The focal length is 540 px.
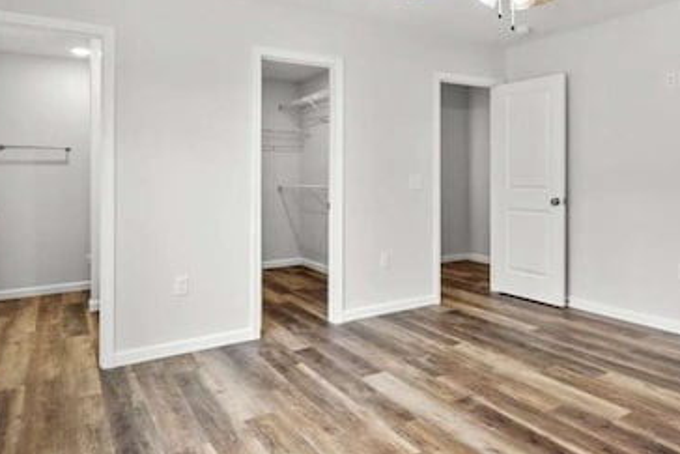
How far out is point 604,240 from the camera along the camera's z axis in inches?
171

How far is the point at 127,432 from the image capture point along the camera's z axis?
2.54 metres

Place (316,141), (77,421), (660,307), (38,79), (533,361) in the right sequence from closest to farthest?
(77,421) < (533,361) < (660,307) < (38,79) < (316,141)

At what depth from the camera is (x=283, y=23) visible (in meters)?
4.09

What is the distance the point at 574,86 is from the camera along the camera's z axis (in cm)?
454

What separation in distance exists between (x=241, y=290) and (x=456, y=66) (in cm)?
279

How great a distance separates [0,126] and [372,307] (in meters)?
4.02

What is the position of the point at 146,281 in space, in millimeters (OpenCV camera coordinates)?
(-1229, 360, 3629)

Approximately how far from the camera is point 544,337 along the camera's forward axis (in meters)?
3.77

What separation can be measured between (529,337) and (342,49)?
2.61 metres

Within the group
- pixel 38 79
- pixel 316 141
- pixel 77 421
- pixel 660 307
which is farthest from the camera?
pixel 316 141

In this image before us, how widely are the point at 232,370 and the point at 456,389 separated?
4.45 ft

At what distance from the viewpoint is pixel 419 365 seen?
3285 mm

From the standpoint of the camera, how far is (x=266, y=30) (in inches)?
158

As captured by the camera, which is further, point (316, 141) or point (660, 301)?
point (316, 141)

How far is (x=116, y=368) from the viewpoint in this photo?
343 centimetres

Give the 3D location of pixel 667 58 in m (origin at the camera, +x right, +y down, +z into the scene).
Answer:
(2.41, -1.23, 3.82)

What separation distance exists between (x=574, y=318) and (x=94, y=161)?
4265mm

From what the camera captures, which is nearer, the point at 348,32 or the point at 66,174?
the point at 348,32

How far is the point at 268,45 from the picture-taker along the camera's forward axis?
159 inches

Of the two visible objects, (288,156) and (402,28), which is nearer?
(402,28)

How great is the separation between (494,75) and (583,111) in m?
1.02

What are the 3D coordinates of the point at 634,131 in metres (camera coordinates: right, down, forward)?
(2.31, -0.74, 4.08)
